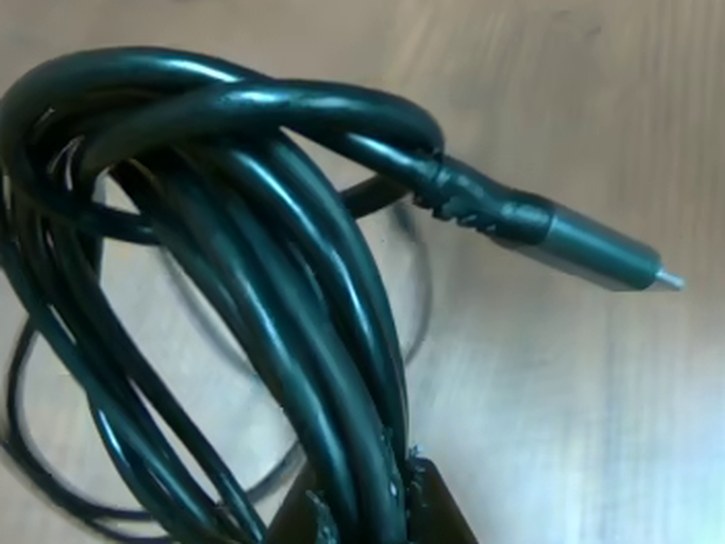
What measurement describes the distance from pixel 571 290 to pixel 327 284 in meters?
0.33

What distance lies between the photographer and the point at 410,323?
0.39 metres

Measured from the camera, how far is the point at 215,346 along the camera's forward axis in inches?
15.59

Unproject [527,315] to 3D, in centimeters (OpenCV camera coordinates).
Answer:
(9.6, 2.5, 38.7)

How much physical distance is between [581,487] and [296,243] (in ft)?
1.05

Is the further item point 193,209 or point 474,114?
point 474,114

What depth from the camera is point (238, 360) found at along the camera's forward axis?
15.46 inches

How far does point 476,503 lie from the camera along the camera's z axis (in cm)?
36.0

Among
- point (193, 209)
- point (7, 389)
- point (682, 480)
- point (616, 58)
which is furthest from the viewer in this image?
point (616, 58)

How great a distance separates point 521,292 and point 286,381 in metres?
0.33

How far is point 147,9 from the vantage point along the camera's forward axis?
470 millimetres

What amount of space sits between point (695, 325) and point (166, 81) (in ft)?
1.20

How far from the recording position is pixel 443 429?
0.37m

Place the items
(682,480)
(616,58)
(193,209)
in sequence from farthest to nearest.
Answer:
(616,58) → (682,480) → (193,209)

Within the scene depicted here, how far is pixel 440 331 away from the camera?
1.274 ft

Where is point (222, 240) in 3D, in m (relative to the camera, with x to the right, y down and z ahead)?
(-0.018, -0.004, 0.087)

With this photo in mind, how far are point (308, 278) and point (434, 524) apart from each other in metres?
0.03

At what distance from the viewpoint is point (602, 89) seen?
1.397 feet

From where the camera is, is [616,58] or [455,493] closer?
[455,493]

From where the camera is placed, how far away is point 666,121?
0.42 meters

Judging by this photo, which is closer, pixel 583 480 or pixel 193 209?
pixel 193 209

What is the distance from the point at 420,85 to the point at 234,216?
0.37 meters

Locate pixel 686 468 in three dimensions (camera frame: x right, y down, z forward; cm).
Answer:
(17.4, 10.5, 35.7)
